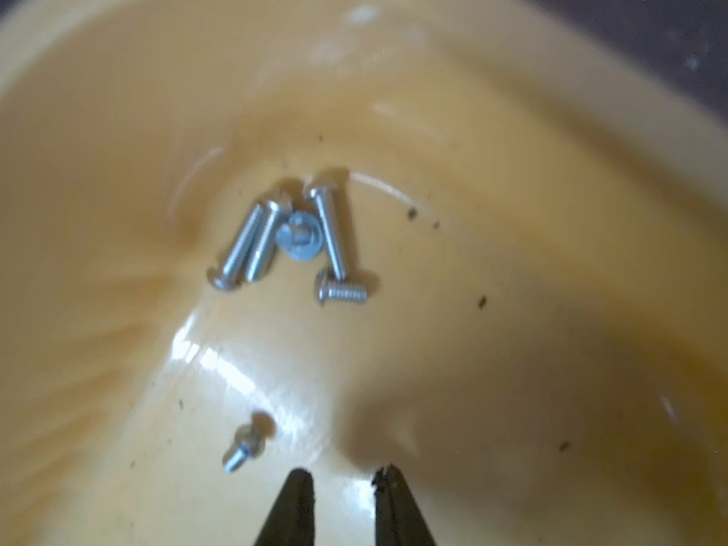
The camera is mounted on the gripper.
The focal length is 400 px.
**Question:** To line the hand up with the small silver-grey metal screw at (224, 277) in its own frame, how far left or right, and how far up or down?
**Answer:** Left: 3.1cm / up: 3.7cm

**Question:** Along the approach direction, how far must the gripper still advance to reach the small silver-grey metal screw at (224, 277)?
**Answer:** 3.4cm

